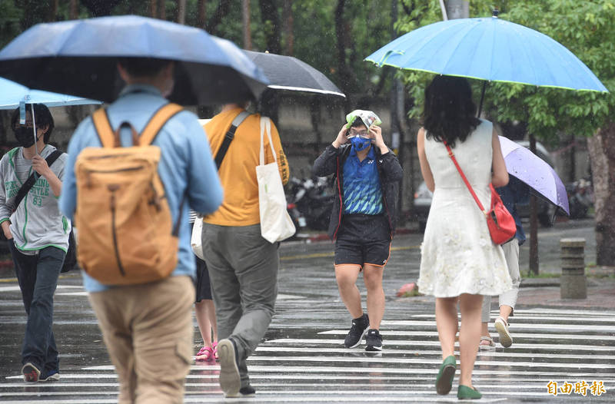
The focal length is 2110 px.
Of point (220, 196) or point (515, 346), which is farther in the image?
point (515, 346)

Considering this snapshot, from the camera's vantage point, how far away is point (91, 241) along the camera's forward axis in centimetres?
792

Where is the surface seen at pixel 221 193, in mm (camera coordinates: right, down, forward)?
(-356, -37, 8781)

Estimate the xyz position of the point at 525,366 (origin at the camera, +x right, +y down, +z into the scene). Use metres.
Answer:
(1.62, 1.23, 15.73)

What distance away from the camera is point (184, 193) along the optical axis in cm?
864

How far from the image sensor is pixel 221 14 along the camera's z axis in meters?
62.9

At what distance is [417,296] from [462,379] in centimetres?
1599

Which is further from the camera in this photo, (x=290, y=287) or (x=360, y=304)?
(x=290, y=287)

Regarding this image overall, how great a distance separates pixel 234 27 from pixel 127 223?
192 ft

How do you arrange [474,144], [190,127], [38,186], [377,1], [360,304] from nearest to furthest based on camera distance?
[190,127]
[474,144]
[38,186]
[360,304]
[377,1]

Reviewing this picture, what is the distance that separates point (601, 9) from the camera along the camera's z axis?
28.6 meters

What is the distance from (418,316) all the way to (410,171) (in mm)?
48061

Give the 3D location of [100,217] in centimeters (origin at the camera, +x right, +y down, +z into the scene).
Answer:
(-77, 6, 784)

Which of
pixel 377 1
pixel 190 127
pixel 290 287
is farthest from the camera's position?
pixel 377 1

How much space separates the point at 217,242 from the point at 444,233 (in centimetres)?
147

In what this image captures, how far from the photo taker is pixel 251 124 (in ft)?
43.3

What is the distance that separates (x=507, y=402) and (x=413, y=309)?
1264 cm

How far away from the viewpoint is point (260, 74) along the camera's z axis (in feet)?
30.6

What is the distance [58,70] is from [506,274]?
163 inches

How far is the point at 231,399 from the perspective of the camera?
12734mm

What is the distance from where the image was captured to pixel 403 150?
69.2 meters

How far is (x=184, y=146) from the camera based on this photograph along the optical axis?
8.38 m

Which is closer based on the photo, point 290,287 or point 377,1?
point 290,287
